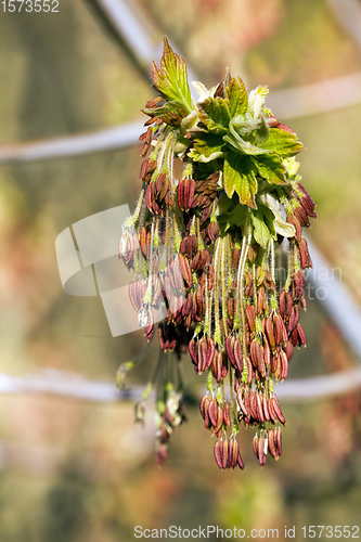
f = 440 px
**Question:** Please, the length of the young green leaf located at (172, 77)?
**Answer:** ~1.1 centimeters

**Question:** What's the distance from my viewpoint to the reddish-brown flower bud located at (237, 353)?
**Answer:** ~6.1 centimeters

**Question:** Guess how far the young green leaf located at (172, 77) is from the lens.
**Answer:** ~6.0 centimeters

